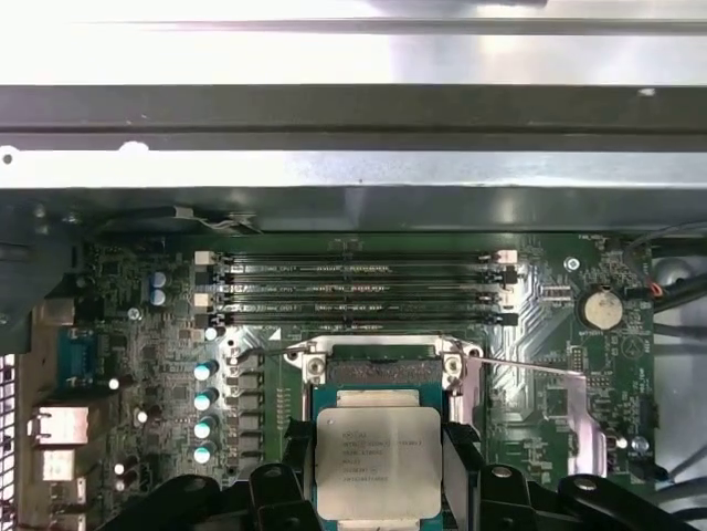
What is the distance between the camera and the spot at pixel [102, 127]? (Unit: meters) 0.079 m.
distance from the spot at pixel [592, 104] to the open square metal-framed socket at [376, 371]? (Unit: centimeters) 16.9 cm.
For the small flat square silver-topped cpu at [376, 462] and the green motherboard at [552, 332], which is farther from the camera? The green motherboard.
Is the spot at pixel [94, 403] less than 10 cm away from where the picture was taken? Nope.
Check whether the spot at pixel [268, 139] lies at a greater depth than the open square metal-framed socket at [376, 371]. Nope.
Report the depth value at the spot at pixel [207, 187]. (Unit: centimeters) 8.2 cm.
